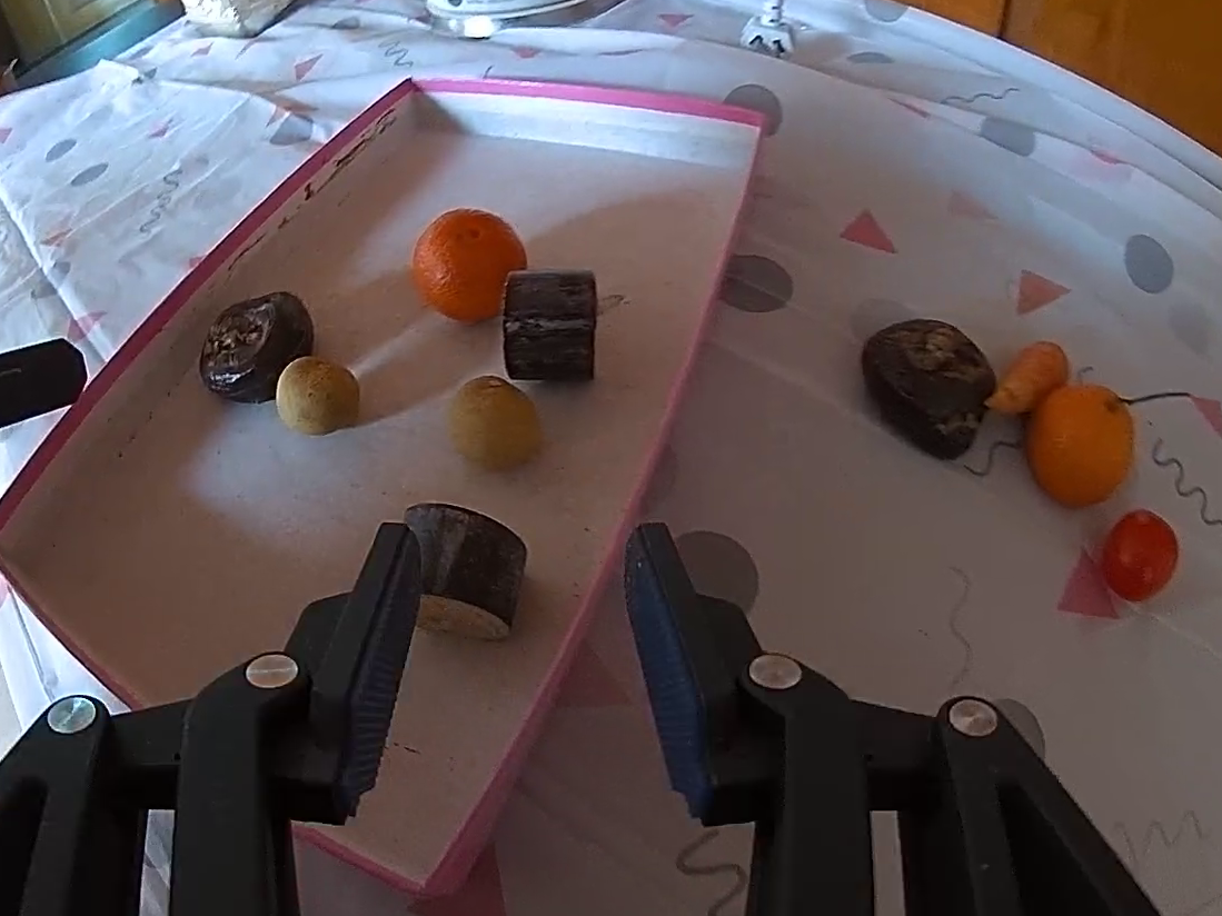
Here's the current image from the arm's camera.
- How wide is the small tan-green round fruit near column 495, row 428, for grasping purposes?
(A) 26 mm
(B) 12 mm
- A
